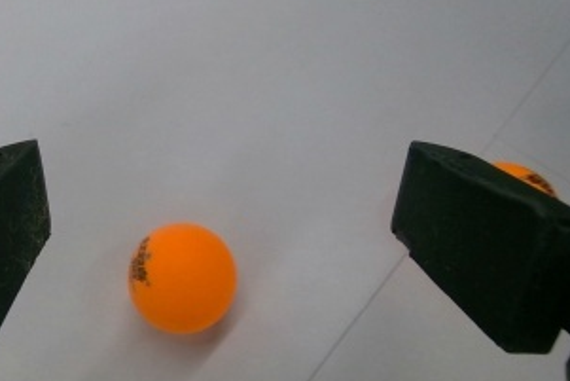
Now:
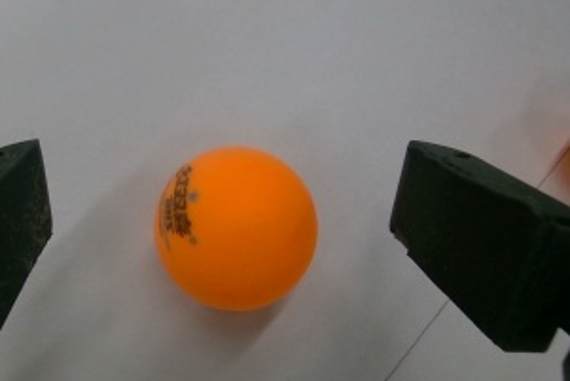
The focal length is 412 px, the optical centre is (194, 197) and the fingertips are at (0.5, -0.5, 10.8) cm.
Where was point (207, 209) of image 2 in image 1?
[158, 262]
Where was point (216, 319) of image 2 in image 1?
[176, 346]
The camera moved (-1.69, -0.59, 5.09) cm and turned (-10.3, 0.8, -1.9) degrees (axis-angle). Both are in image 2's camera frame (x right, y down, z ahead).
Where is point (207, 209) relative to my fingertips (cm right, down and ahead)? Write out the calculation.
Match in image 1: (158, 262)
Lens distortion: small
With the camera's turn undone = (158, 262) rotated by (10.3, -0.8, 1.9) degrees = (152, 186)
Disparity in x = 152 - 207 = -55 px
Pixels from centre = 152 - 194 = -42 px
Depth = (focal length * move right - pixels from centre * move ahead) / disparity = (412 * (-1.69) - (-42) * 5.09) / (-55) = (-696.28 - (-213.78)) / (-55) = -482.5 / (-55) = 8.8 cm
Right of the camera = (x - centre x) * depth / focal length = (207 - 194) * 8.8 / 412 = 0.3 cm
Down from the camera = (y - centre y) * depth / focal length = (209 - 197) * 8.8 / 412 = 0.3 cm
From the fingertips = (right, down, depth) - fingertips = (0.3, 0.3, 8.8) - (0.5, -0.5, 10.8) = (-0.2, 0.8, -2.0) cm
Between the fingers? yes
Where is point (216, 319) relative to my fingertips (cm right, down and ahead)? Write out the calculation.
Match in image 1: (176, 346)
Lens distortion: small
With the camera's turn undone = (176, 346) rotated by (10.3, -0.8, 1.9) degrees = (168, 266)
Disparity in y = 266 - 319 = -53 px
Pixels from centre = 266 - 197 = 69 px
Depth = (focal length * move down - pixels from centre * move ahead) / disparity = (412 * (-0.59) - 69 * 5.09) / (-53) = (-243.08 - 351.21) / (-53) = -594.29 / (-53) = 11.2 cm
Right of the camera = (x - centre x) * depth / focal length = (216 - 194) * 11.2 / 412 = 0.6 cm
Down from the camera = (y - centre y) * depth / focal length = (319 - 197) * 11.2 / 412 = 3.3 cm
From the fingertips = (right, down, depth) - fingertips = (0.6, 3.3, 11.2) - (0.5, -0.5, 10.8) = (0.1, 3.8, 0.4) cm
Between the fingers? no
